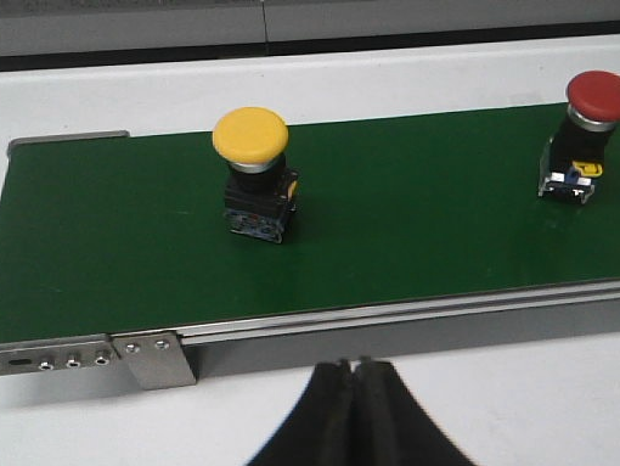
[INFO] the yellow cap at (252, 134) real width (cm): 4
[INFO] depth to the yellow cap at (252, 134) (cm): 30
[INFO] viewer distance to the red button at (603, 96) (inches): 13
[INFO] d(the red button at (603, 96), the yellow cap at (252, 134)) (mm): 187
